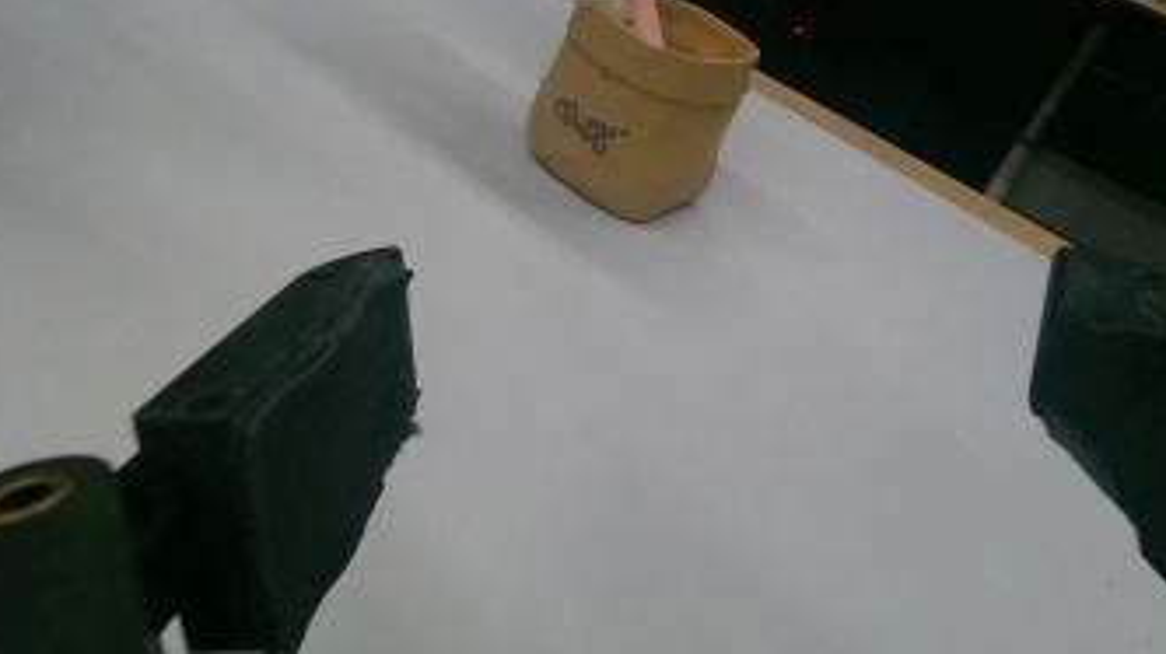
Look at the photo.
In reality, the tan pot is 0.075 m wide.
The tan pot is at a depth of 0.298 m.
